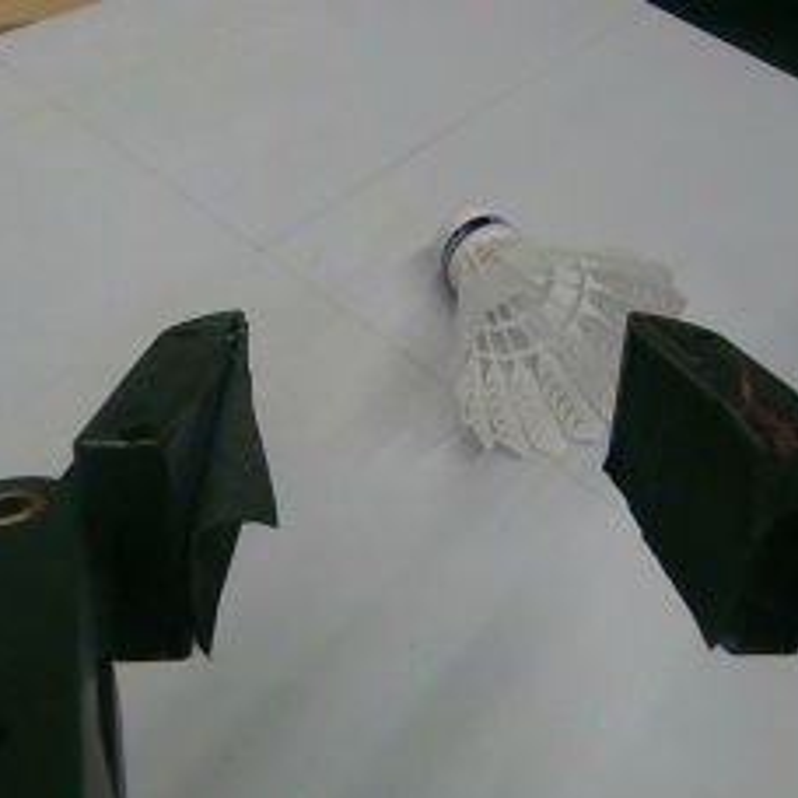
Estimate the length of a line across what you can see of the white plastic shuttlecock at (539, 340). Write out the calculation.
True size ≈ 5.7 cm
Edges: (507, 446), (569, 245)
Size in the image = sqrt((569 - 507)^2 + (446 - 245)^2) = 210 px
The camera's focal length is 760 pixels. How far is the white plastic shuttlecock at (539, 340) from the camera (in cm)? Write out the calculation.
Distance = focal length * true size / size in the image = 760 * 5.7 / 210 = 20.6 cm
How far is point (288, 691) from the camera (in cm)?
16.6
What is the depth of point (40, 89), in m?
0.274
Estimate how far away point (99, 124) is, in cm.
26.8
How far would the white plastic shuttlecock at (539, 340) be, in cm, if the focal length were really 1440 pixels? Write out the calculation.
Distance = focal length * true size / size in the image = 1440 * 5.7 / 210 = 39.1 cm
